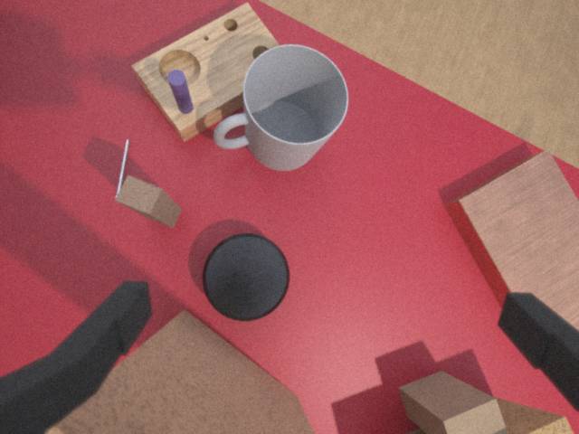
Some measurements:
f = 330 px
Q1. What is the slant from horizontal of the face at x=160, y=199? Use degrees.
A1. 89°.

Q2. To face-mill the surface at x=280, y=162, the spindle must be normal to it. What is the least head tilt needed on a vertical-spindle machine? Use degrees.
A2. 87°.

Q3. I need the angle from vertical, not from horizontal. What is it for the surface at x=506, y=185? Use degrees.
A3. 90°.

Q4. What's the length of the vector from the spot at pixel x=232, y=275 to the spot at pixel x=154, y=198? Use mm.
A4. 107 mm.

